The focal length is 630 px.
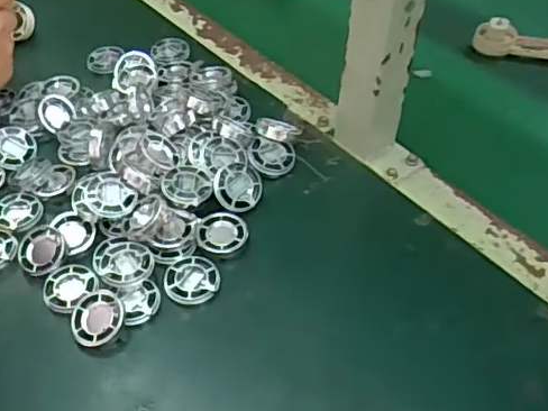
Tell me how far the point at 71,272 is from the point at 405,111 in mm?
421

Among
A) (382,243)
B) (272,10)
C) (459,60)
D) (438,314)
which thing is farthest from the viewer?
(272,10)

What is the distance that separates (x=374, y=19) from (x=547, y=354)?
255mm

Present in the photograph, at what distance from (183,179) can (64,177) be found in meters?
0.11

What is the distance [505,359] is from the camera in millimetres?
415

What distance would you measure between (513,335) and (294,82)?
0.32 meters

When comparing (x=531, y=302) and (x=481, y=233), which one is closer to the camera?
(x=531, y=302)

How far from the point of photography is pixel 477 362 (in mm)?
412

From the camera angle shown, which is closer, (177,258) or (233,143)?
(177,258)

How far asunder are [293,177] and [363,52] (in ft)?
0.37

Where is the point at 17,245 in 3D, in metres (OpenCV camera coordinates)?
(-0.199, 0.031, 0.469)

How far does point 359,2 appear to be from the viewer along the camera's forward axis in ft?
1.54

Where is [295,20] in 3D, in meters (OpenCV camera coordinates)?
(0.023, -0.211, 0.736)

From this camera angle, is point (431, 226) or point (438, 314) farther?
point (431, 226)

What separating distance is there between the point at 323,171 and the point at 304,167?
0.63 inches

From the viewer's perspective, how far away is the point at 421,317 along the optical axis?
43.7 centimetres

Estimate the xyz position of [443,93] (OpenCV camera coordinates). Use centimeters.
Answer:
(17.8, -11.8, 69.8)

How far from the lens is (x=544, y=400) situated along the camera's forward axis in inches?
15.94

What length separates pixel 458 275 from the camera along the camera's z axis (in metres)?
0.46

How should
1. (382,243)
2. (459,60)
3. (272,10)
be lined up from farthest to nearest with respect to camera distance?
(272,10) > (459,60) > (382,243)

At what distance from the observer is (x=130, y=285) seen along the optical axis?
43.9 cm

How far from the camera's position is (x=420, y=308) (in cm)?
44.2

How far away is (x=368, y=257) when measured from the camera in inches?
18.77
